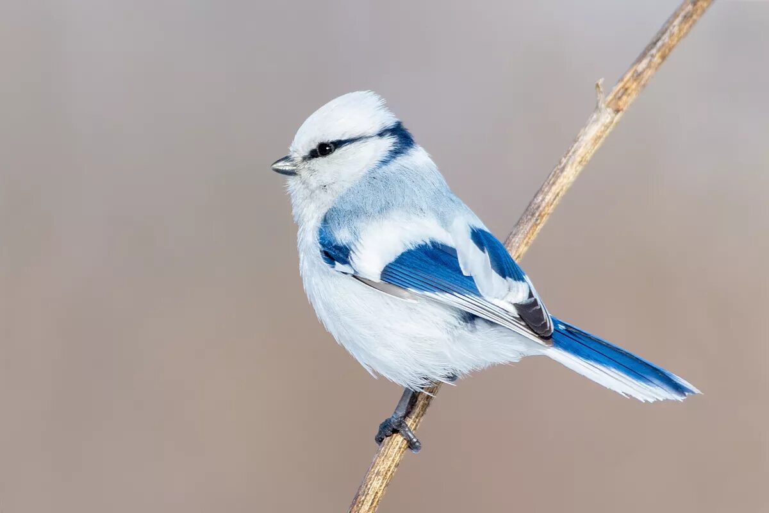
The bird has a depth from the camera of twenty-six centimetres.
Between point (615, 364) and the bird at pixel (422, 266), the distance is five centimetres.
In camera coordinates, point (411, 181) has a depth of twenty-seven centimetres.
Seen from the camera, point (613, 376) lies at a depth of twenty-four centimetres.
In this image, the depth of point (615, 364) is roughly twenty-four centimetres.
